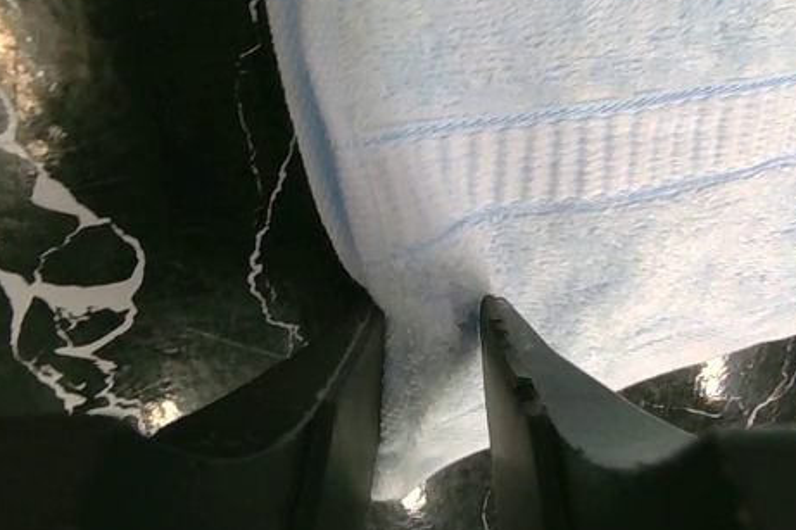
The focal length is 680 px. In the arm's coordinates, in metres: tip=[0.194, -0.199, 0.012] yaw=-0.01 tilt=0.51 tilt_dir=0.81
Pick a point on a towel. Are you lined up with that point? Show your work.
Towel: at (632, 71)
Going straight down, the gripper lands at: (426, 312)
Offset right in the image ≈ 0.044 m
Offset up in the image ≈ 0.050 m
Image right, in the arm's axes = (cos(yaw), sin(yaw)) = (cos(-0.01), sin(-0.01)) = (1.000, -0.010)
Image up, in the arm's axes = (-sin(yaw), cos(yaw)) = (0.010, 1.000)
Move = offset right × image right + offset up × image up = 0.044 × (1.000, -0.010) + 0.050 × (0.010, 1.000) = (0.044, 0.050) m
New position = tip + move = (0.194, -0.199) + (0.044, 0.050) = (0.238, -0.149) m
Length of the move = √(0.044² + 0.050²) = 0.067 m
Lined up (within 0.02 m)? 0.067 ≥ 0.02, so no
